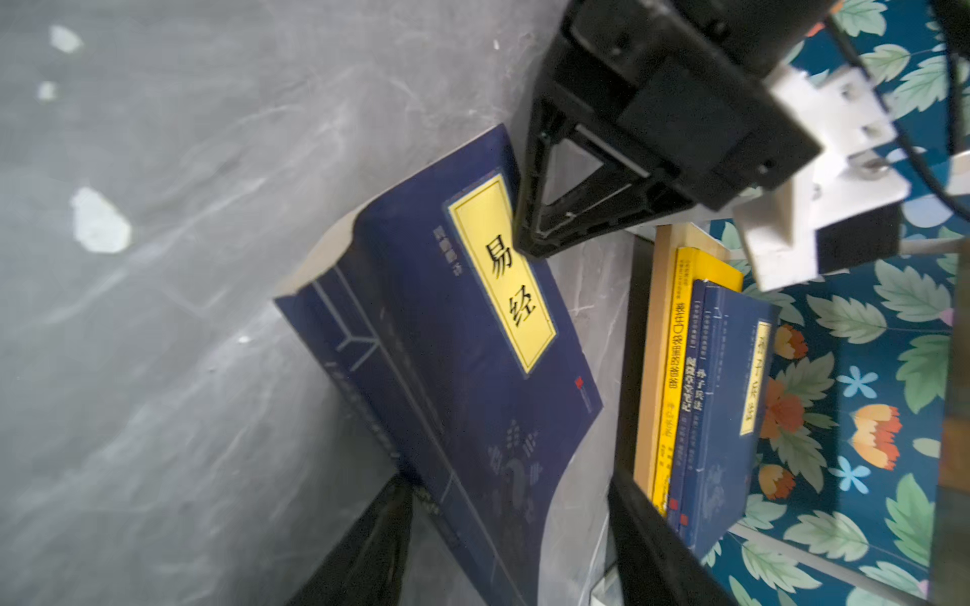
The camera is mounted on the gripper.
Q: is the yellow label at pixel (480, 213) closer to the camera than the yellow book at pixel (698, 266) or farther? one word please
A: closer
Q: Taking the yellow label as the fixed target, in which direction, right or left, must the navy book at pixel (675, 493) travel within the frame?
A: left
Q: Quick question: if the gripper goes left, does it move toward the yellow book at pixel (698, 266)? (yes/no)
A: no
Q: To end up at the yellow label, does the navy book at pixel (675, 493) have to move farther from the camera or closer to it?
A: closer
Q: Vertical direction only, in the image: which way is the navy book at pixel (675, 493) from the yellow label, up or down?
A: down
